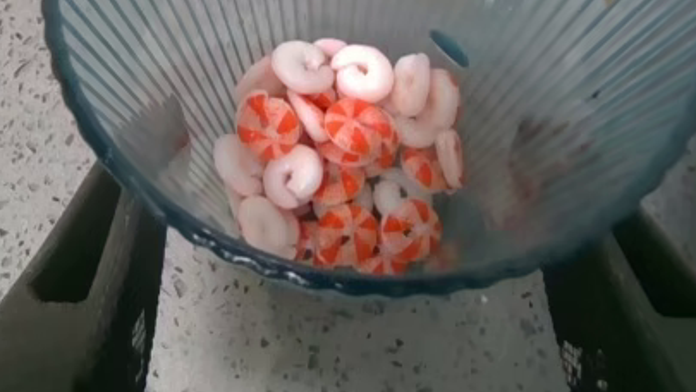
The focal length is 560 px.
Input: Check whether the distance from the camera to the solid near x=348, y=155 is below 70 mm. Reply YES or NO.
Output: NO
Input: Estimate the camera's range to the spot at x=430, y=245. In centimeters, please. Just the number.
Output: 14
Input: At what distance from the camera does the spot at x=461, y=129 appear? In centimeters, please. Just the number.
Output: 15
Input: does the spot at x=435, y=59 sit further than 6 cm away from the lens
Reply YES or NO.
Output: YES
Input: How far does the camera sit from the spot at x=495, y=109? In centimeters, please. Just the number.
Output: 14
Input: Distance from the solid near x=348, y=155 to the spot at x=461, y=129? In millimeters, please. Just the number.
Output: 34
